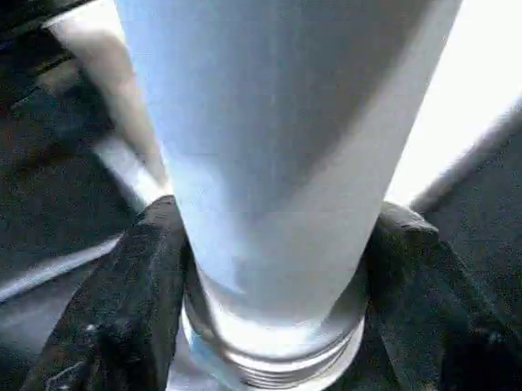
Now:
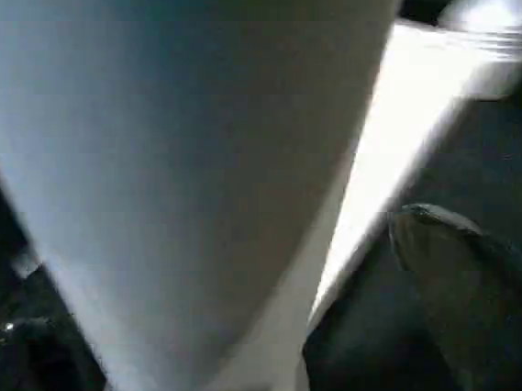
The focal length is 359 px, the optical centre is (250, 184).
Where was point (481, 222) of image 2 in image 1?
out of view
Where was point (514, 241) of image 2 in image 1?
out of view
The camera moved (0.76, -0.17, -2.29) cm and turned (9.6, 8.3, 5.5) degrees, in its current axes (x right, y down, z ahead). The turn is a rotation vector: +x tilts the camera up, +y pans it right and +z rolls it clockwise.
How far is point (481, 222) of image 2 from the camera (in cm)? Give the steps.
In image 1: out of view, so can't triangulate
Depth by eye ~ 22.9 cm
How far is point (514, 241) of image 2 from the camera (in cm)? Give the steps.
In image 1: out of view, so can't triangulate
Depth by eye ~ 21.8 cm
